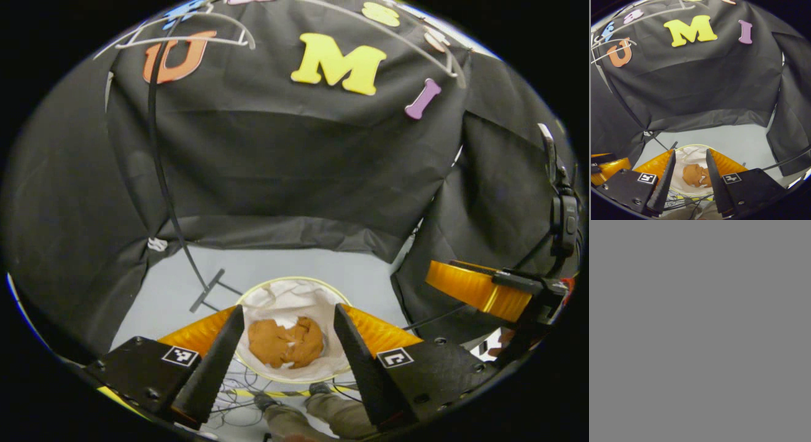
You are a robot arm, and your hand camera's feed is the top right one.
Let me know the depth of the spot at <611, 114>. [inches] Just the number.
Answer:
24.1
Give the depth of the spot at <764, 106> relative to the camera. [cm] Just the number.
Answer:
102.2
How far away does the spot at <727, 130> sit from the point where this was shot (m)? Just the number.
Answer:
1.207
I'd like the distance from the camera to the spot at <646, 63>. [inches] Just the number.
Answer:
25.0
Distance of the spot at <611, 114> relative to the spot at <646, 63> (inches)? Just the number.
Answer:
23.9
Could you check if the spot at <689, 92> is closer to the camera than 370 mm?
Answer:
no
